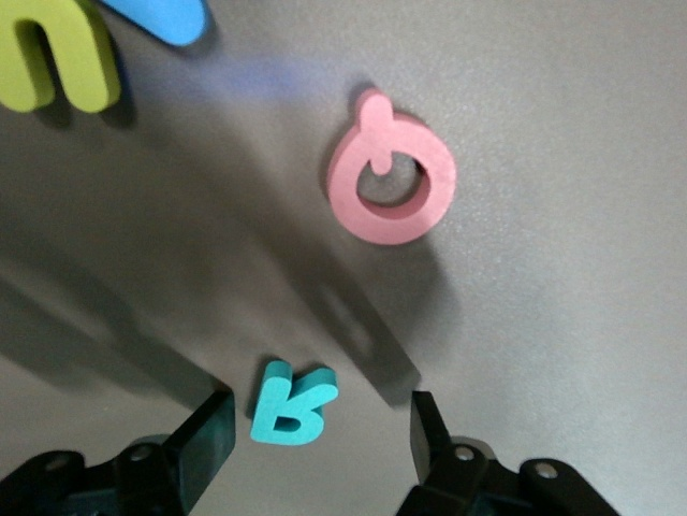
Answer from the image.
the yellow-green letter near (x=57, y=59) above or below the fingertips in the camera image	above
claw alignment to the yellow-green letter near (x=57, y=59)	left by 0.049 metres, then up by 0.110 metres
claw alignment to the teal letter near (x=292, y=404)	left by 0.008 metres, then up by 0.016 metres
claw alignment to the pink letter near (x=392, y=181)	right by 0.023 metres, then up by 0.088 metres
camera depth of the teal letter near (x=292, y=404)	0.142 metres
